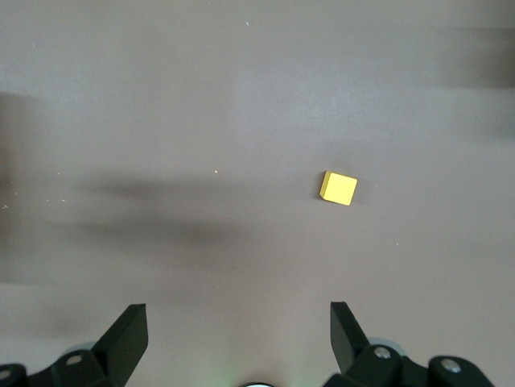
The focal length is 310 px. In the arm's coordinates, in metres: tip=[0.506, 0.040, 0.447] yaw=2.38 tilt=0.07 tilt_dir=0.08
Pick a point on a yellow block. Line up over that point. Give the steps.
Yellow block: at (339, 187)
Spot straight below the gripper: (261, 187)
Gap right in the picture ≈ 0.139 m
Gap up in the picture ≈ 0.007 m
Picture right, in the arm's axes = (cos(yaw), sin(yaw)) = (cos(2.38), sin(2.38)) = (-0.724, 0.690)
Picture up, in the arm's axes = (-sin(yaw), cos(yaw)) = (-0.690, -0.724)
Move = gap right × picture right + gap up × picture up = 0.139 × (-0.724, 0.690) + 0.007 × (-0.690, -0.724) = (-0.105, 0.091) m
New position = tip + move = (0.506, 0.040) + (-0.105, 0.091) = (0.401, 0.131) m
Length of the move = √((-0.105)² + 0.091²) = 0.139 m
Lined up to begin with (within 0.02 m)? 0.139 ≥ 0.02, so no
